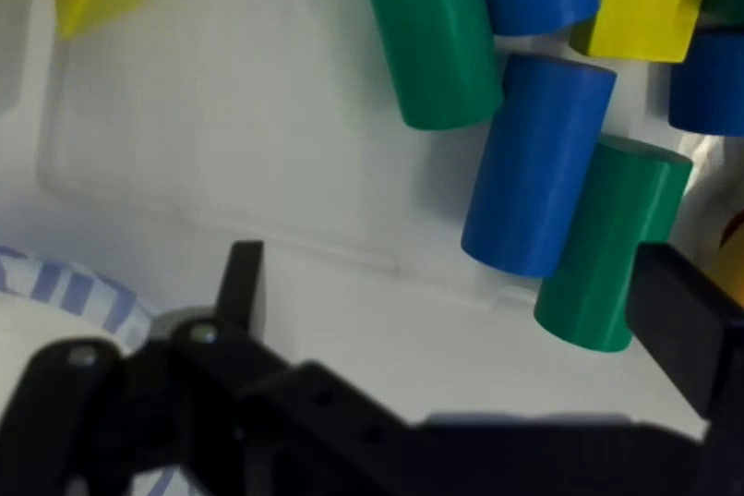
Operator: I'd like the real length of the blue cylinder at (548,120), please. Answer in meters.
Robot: Around 0.062 meters, longest side.
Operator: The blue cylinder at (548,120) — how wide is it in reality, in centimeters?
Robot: About 2.9 centimeters, judging by the image.
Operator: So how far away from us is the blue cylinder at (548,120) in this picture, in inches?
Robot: 7.4 inches from the camera.
